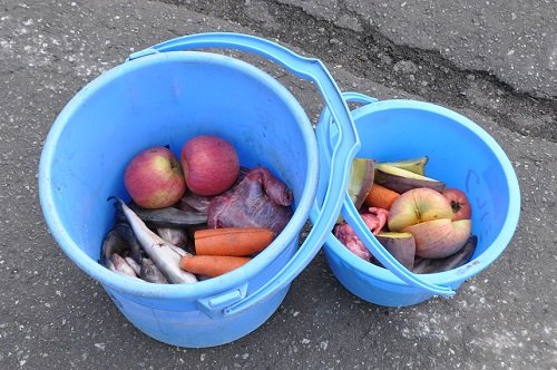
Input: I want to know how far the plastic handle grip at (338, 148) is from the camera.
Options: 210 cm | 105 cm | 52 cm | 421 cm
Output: 105 cm
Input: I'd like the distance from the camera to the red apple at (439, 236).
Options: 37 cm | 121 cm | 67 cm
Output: 121 cm
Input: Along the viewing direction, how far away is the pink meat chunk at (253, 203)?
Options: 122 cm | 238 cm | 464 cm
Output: 122 cm
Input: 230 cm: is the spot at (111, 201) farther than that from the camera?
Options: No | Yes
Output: No
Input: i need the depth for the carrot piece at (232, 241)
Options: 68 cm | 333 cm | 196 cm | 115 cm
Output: 115 cm
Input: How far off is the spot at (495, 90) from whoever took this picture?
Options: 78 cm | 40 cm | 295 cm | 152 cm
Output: 152 cm
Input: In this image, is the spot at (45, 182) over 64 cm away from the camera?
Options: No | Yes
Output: Yes
